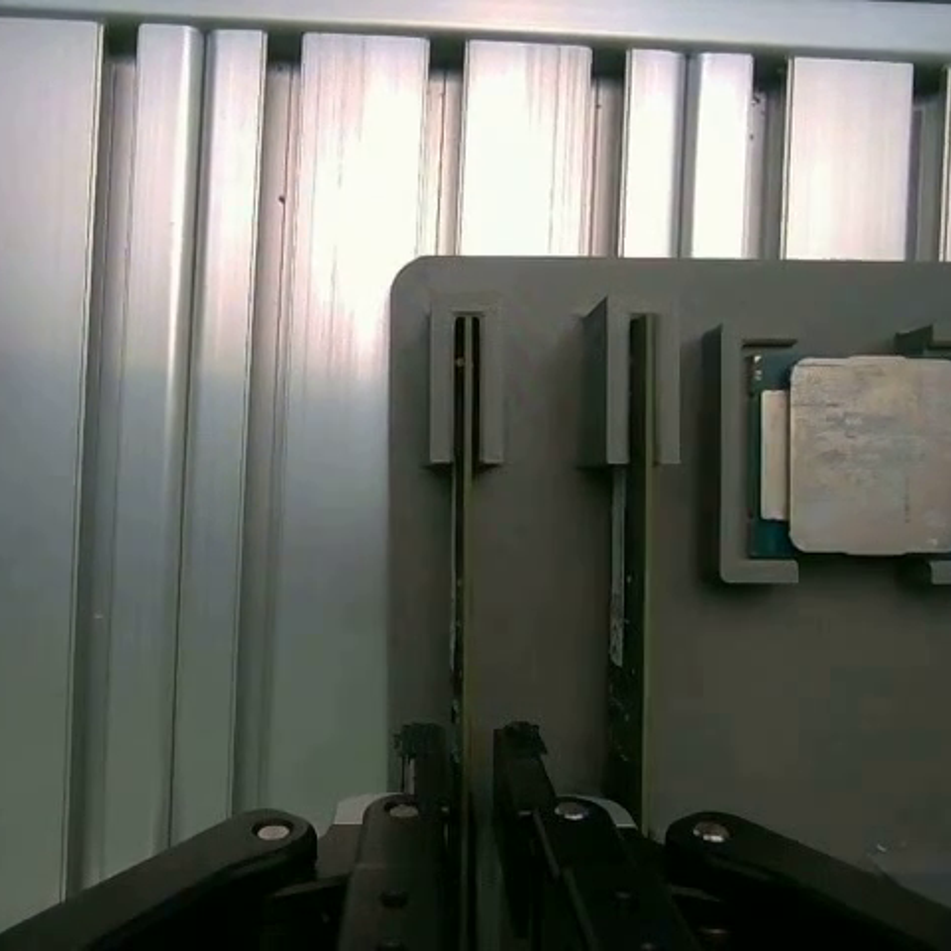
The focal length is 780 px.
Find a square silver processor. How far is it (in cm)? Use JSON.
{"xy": [882, 426], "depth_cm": 16.9}
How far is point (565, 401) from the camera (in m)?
0.18
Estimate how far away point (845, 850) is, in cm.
18.2
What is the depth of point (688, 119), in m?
0.19
